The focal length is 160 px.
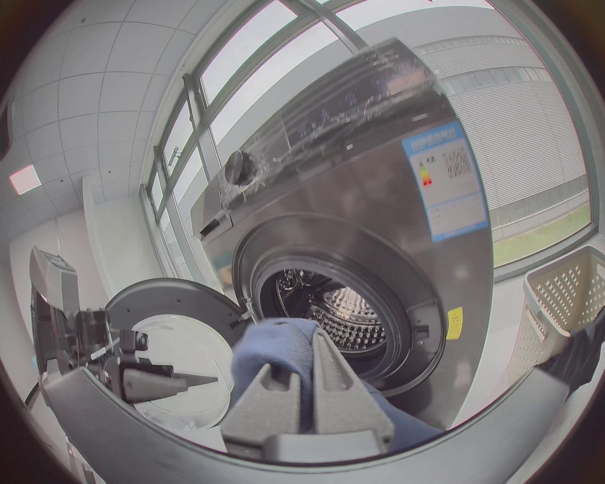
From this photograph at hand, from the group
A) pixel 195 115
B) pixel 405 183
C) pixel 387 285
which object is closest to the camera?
pixel 405 183

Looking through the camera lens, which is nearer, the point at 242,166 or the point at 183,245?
the point at 242,166

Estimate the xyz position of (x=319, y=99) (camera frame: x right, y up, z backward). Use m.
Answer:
(0.021, 0.170, -0.156)

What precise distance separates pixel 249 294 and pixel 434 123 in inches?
17.80

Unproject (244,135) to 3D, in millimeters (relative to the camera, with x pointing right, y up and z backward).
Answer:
(-491, 892, -1176)

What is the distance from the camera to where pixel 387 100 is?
11.8cm

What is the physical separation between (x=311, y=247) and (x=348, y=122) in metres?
0.17

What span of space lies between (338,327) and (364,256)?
39.5cm

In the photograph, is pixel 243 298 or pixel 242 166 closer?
pixel 242 166

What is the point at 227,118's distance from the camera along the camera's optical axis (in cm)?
121.4

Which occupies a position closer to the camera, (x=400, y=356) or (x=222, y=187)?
(x=400, y=356)

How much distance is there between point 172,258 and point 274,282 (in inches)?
147.30

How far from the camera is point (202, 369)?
0.886 feet

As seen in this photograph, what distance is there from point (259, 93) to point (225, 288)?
56.03 inches

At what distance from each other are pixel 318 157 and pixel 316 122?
1.63 inches

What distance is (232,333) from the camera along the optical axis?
356 millimetres

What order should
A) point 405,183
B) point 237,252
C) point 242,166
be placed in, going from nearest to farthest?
point 405,183 → point 242,166 → point 237,252

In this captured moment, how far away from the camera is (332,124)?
6.09 inches

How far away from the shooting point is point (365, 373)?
0.27m

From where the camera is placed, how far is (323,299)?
2.078 feet

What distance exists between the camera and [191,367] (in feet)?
0.88

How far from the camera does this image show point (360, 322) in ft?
1.58

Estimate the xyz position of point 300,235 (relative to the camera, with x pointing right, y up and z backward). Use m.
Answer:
(-0.004, 0.009, -0.244)
